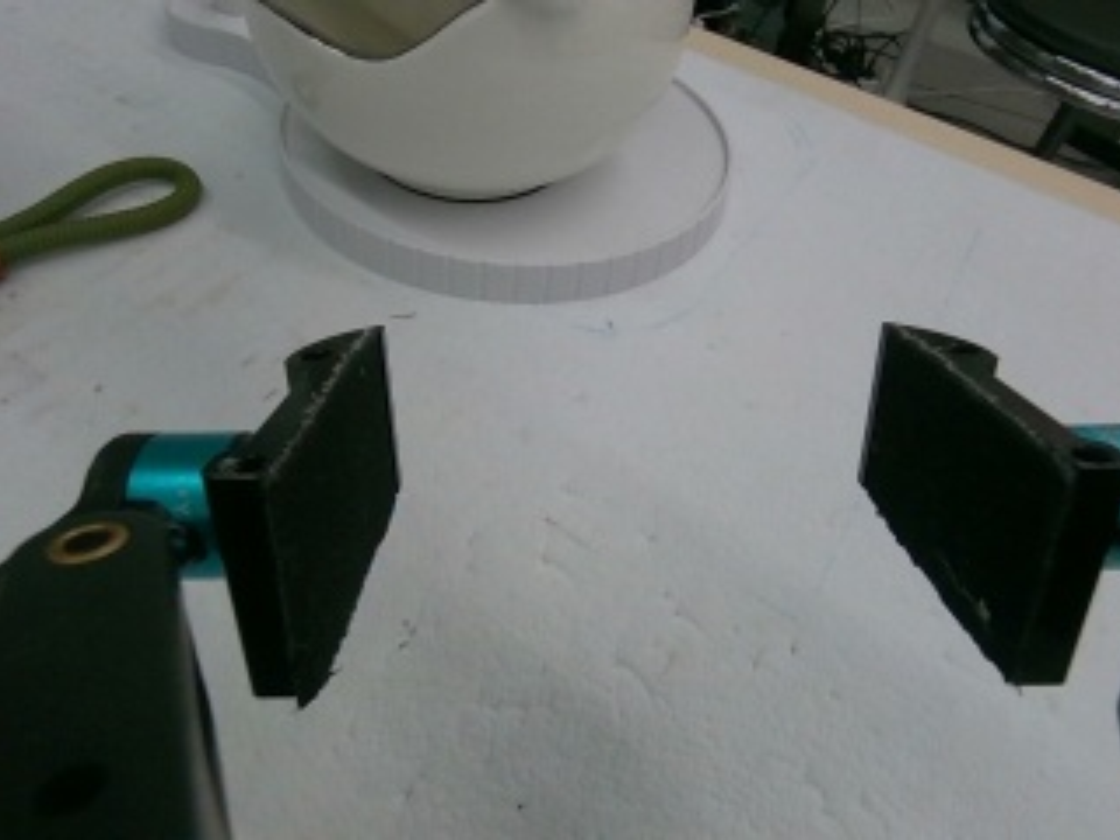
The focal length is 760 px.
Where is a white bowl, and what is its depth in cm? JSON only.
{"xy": [474, 96], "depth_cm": 19.5}
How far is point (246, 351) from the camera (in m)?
0.215
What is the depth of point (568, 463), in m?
0.203
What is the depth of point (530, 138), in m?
0.211
